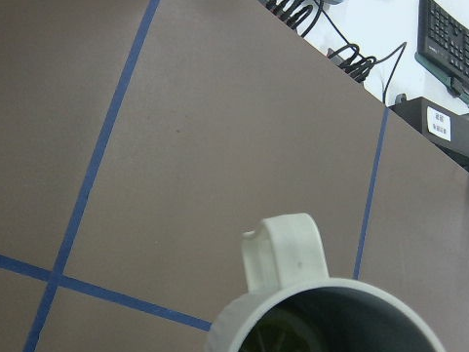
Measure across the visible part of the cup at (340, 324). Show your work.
True size ≈ 8.0 cm
Endpoints: (213, 324), (426, 324)
Size in pixels = 426 - 213 = 213 px
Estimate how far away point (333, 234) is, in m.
0.61
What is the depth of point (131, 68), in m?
0.46
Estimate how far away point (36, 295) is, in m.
0.39
